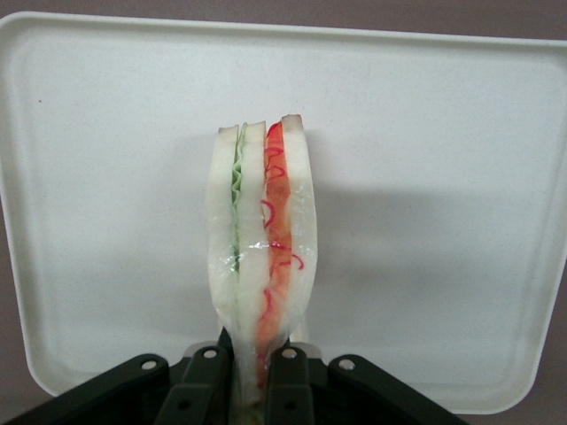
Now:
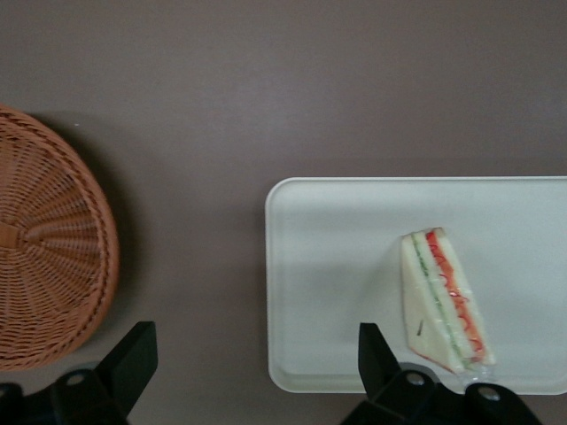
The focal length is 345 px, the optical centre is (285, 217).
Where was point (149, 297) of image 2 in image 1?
out of view
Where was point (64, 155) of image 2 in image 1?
out of view
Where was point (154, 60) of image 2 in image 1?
out of view
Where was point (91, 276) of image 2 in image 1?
out of view
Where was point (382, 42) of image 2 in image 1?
out of view
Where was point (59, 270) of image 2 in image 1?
out of view
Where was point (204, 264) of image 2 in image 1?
out of view
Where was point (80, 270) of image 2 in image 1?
out of view
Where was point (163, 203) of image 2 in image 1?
out of view
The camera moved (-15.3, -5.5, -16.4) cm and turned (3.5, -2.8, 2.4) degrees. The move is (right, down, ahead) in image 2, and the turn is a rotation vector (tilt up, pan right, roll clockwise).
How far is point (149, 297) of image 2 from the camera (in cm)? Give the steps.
In image 1: out of view, so can't triangulate
Estimated depth ≈ 41.6 cm
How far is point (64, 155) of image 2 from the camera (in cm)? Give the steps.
In image 1: out of view, so can't triangulate
Estimated depth ≈ 33.2 cm
